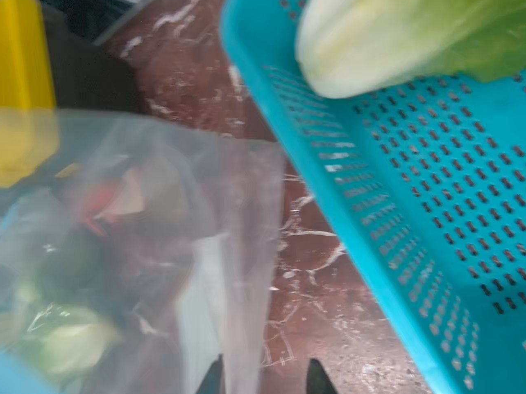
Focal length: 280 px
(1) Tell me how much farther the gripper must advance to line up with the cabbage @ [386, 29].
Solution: 16.1 centimetres
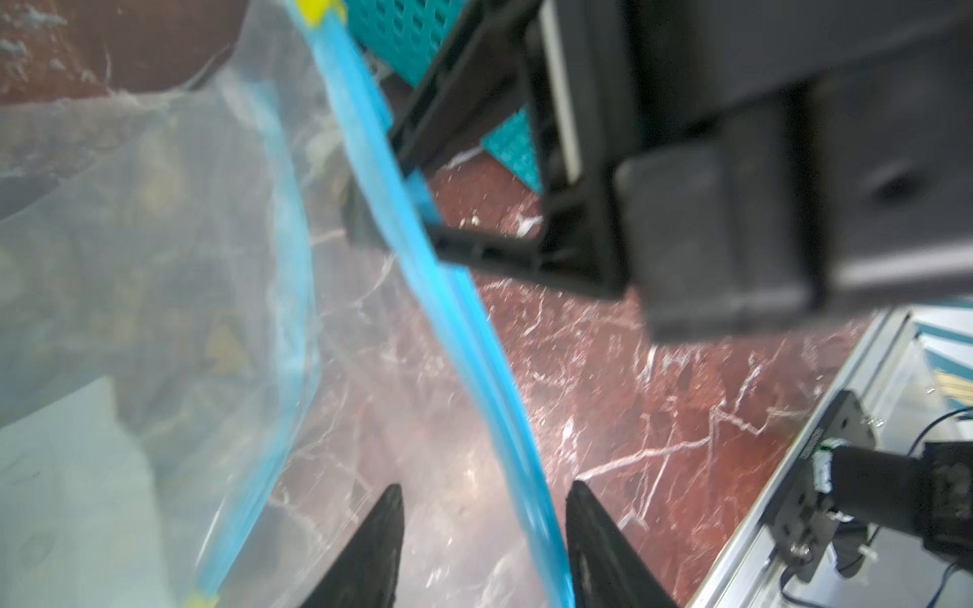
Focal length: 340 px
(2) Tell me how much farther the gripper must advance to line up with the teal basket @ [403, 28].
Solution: 14.8 centimetres
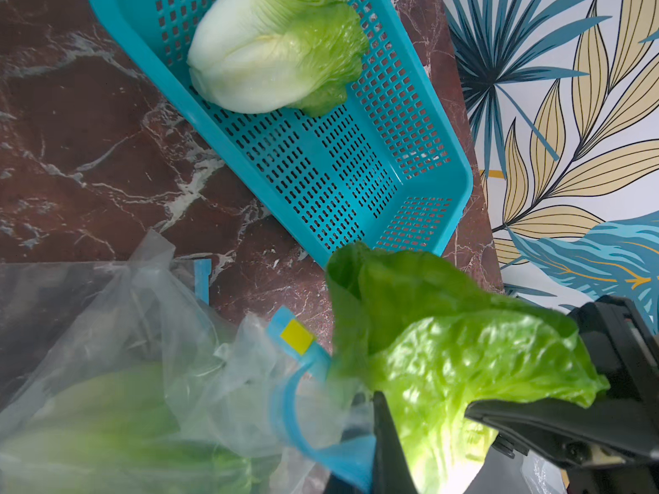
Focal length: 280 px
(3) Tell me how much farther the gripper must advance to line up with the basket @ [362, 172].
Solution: 35.6 centimetres
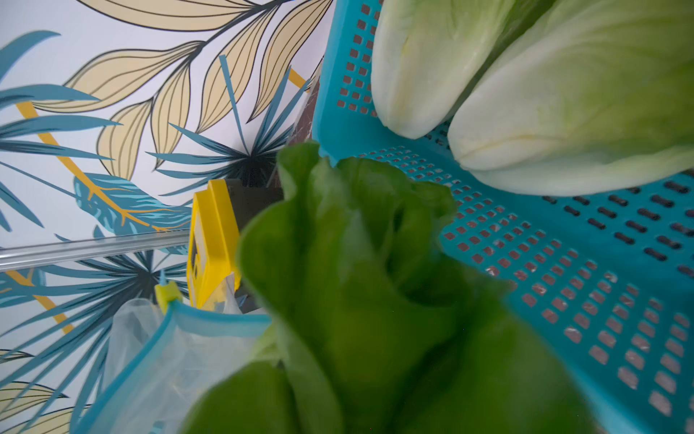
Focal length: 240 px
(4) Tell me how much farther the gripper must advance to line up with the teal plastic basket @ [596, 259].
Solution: 7.5 centimetres
